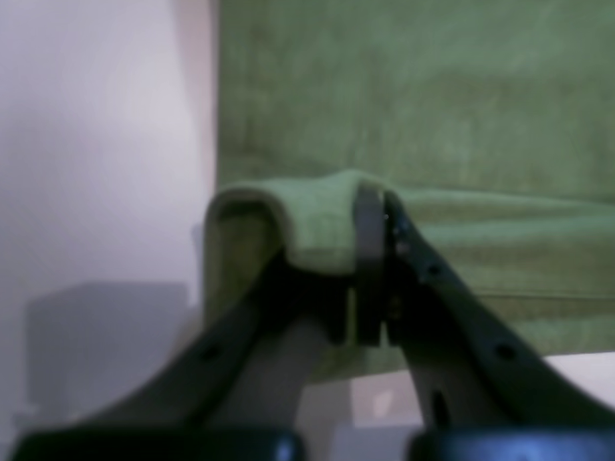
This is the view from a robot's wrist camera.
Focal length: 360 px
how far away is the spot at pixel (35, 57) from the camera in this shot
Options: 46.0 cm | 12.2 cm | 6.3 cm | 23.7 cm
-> 12.2 cm
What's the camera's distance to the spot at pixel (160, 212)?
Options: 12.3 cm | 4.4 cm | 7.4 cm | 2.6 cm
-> 12.3 cm
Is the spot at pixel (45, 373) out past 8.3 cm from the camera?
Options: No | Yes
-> Yes
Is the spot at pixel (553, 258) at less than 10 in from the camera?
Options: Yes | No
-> Yes
